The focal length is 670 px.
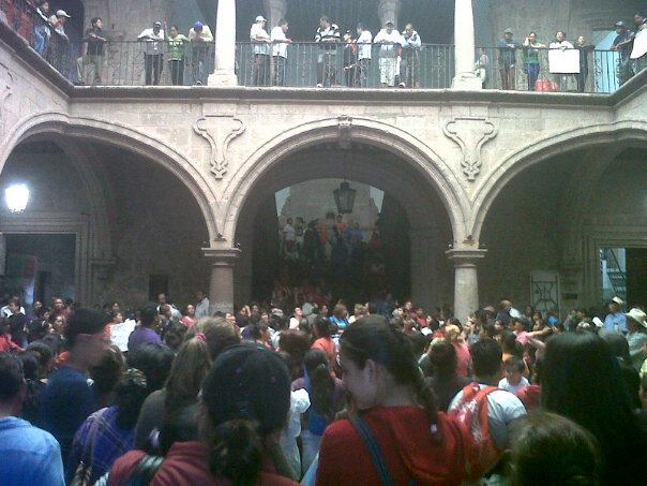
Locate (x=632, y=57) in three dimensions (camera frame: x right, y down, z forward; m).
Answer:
(5.99, -3.59, 12.91)

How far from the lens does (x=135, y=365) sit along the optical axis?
3.37 meters

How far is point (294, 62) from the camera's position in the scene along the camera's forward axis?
55.4 ft

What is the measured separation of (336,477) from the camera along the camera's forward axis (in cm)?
201

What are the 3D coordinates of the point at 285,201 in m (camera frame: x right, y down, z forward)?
(-1.45, -1.60, 25.44)

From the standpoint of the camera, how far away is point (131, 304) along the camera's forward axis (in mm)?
16172

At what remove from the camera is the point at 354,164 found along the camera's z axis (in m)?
16.4

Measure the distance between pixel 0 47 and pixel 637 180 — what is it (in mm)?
14147

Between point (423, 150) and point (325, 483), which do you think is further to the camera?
point (423, 150)

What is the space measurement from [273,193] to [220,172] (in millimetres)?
4253

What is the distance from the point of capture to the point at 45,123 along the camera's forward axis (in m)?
12.4

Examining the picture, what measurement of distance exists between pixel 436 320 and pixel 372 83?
725 cm

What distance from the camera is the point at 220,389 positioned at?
6.49 feet

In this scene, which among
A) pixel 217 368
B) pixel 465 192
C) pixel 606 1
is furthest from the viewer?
pixel 606 1

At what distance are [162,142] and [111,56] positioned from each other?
10.9ft

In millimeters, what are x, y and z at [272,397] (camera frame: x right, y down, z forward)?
(-153, 463, 1996)

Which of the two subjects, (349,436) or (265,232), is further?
(265,232)

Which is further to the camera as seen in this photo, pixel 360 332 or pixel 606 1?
pixel 606 1

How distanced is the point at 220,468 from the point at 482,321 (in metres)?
9.03

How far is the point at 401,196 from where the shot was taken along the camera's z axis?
659 inches

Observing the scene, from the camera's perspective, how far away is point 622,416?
7.59 ft

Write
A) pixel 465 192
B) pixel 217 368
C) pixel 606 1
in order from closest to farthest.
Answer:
pixel 217 368
pixel 465 192
pixel 606 1

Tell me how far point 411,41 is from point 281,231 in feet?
27.9
